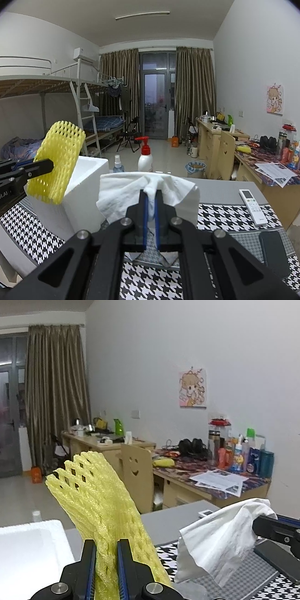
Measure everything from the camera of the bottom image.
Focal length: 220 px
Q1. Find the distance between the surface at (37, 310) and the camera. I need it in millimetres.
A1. 2943 mm

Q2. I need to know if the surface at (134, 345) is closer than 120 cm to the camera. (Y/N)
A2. N

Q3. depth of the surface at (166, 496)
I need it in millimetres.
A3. 1144 mm

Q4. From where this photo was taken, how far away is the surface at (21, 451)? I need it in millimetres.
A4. 3274 mm

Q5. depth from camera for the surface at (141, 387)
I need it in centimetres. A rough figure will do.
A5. 227 cm

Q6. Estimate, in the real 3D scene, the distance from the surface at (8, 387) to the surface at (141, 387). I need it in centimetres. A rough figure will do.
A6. 243 cm

